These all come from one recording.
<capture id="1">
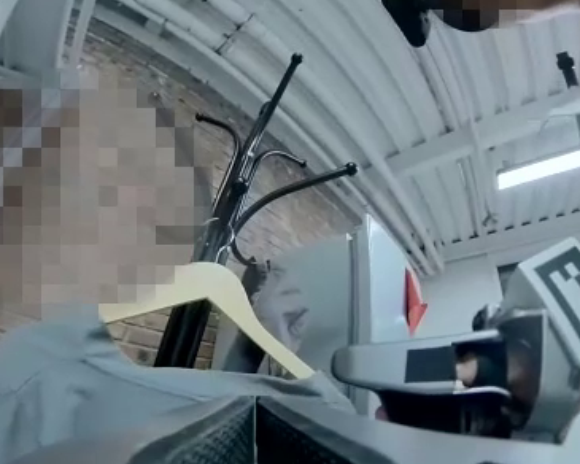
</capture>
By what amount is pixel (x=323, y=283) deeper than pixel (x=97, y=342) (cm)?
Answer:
Approximately 39.4 cm
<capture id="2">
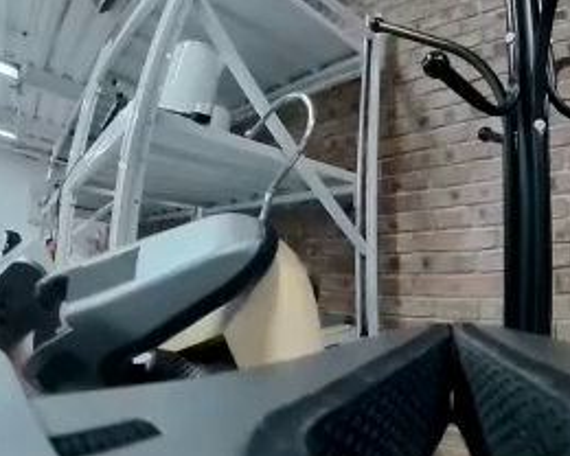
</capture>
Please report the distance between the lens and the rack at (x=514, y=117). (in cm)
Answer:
Approximately 25.1 cm
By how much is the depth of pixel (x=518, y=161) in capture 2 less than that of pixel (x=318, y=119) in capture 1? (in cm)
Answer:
122.2 cm
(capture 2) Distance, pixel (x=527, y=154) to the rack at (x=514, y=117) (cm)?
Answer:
Approximately 4.1 cm
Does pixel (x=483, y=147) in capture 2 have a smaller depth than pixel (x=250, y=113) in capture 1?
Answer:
Yes
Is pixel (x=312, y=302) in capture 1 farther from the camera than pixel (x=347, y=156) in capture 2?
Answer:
No
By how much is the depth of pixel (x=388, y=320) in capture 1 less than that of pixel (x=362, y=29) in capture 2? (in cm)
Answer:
44.0 cm
